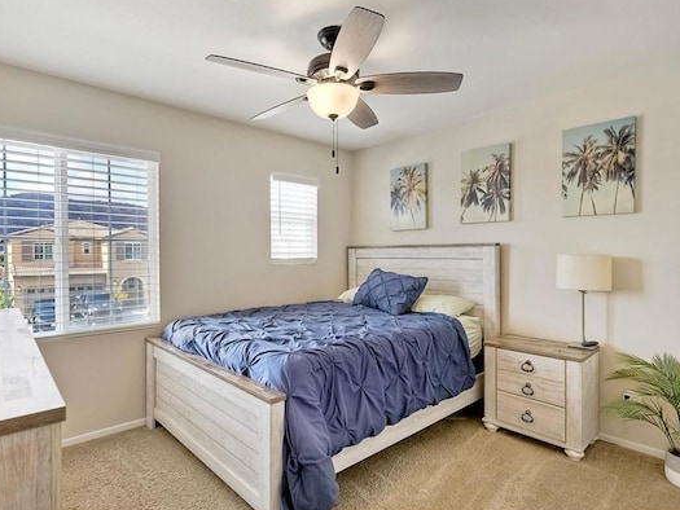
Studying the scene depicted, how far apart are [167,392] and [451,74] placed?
8.59ft

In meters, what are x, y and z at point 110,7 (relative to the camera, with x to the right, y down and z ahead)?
(-1.09, -1.18, 1.83)

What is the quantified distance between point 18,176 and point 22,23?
911 mm

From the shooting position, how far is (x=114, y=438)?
2.67m

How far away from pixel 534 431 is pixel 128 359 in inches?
114

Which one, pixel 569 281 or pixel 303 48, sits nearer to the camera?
pixel 303 48

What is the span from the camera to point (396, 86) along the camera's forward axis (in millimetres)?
2035

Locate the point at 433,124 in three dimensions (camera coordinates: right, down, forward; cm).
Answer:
(84, -118, 364)

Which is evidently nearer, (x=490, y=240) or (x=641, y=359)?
(x=641, y=359)

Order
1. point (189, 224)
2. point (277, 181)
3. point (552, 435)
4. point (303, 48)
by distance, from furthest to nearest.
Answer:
point (277, 181), point (189, 224), point (552, 435), point (303, 48)

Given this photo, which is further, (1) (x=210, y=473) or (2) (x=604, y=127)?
(2) (x=604, y=127)

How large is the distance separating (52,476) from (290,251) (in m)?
3.25

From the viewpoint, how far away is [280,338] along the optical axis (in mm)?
2325

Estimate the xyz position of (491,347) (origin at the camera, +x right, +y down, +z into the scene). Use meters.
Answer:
(1.11, 0.69, 2.97)

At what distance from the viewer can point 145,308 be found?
2933 mm

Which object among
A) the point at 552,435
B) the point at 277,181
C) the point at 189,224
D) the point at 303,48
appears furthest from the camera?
the point at 277,181

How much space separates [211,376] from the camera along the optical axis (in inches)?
84.2

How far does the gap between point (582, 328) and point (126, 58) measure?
3.47 m

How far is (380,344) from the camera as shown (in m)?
2.36

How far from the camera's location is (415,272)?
3866mm

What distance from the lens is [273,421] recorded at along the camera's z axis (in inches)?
68.3

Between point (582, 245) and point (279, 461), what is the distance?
252 cm

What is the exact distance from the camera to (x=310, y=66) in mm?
2035
